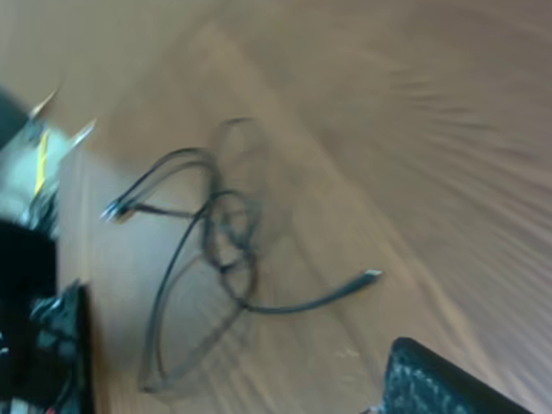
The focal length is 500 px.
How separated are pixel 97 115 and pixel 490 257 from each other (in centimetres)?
80.7

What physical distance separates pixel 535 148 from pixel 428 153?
0.083 meters

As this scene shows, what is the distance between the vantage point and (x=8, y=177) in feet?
12.195

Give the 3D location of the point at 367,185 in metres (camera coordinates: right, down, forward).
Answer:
(0.085, -0.021, 0.499)

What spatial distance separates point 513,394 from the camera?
346 millimetres

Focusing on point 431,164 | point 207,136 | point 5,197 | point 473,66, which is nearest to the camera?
point 431,164

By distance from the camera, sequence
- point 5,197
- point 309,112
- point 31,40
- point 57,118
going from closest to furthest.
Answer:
point 309,112 → point 31,40 → point 57,118 → point 5,197

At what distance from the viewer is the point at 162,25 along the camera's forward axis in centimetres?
91.9

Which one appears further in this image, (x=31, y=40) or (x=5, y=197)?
(x=5, y=197)

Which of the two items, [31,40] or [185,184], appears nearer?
[185,184]

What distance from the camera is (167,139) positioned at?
0.764m

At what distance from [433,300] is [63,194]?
703 millimetres

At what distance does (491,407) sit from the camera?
7.3 cm

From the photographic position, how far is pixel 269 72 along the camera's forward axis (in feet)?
2.302

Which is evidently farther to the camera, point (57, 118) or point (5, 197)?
point (5, 197)

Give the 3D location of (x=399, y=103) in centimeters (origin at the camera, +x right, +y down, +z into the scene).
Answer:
(12.4, -10.8, 53.4)

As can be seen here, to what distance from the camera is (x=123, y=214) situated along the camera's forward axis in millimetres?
718

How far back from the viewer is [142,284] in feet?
1.986

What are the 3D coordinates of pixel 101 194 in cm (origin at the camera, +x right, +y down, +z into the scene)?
(-29.0, -2.0, 79.3)

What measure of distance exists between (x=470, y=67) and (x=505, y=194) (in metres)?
0.153

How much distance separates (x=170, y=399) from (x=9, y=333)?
174 mm

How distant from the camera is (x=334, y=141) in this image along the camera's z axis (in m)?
0.557

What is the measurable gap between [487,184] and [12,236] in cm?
117.6
